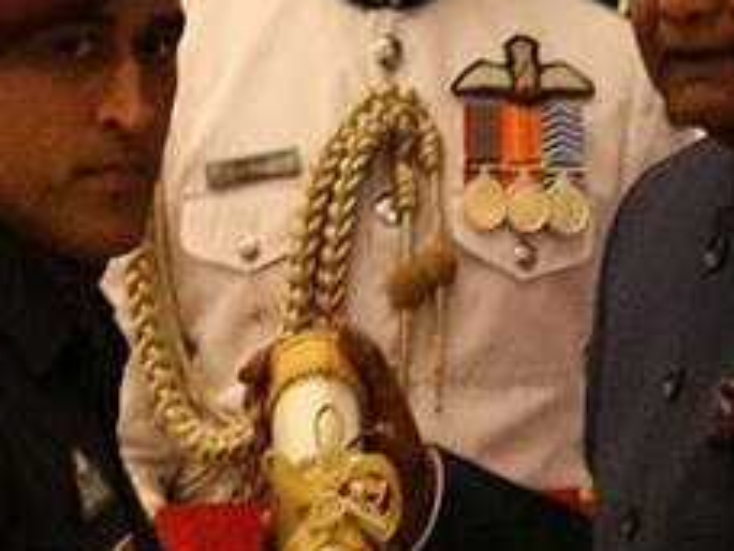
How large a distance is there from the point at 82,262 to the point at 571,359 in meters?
1.61

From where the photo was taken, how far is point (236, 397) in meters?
7.54

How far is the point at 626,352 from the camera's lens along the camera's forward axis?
6.61 m

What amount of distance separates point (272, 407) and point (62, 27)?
62cm

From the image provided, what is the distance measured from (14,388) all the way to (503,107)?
1838 mm

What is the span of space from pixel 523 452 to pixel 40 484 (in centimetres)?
177

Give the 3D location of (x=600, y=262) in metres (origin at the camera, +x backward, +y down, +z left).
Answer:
(-7.34, -0.01, -0.20)

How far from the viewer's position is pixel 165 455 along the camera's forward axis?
7.62 metres

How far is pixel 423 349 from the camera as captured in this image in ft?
24.8

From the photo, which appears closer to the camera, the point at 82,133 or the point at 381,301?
the point at 82,133

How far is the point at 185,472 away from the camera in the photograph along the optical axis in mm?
7615

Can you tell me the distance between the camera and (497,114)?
7.62 meters

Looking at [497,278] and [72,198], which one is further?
[497,278]

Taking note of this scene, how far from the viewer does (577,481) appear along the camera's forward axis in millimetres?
7595

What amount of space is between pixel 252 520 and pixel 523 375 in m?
0.39

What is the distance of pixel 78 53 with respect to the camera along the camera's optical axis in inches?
233

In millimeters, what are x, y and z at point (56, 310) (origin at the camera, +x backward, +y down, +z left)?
(-5935, 24, 213)

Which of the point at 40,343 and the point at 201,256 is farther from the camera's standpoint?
the point at 201,256

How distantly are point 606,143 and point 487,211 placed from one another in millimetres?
170

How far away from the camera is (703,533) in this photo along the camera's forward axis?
6.19 metres

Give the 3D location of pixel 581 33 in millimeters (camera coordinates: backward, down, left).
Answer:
(-7700, -215, -190)
